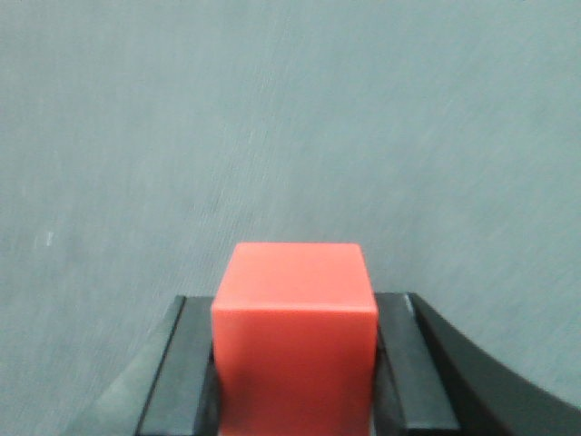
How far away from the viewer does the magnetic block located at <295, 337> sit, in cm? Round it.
Its depth is about 9 cm.
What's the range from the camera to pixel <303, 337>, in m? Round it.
Depth: 0.09 m.
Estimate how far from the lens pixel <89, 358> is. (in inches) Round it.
Roughly 9 in.
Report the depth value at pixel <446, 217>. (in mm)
I'd say 279 mm.
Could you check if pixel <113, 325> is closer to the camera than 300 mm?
Yes.
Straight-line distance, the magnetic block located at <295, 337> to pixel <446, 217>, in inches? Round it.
8 in
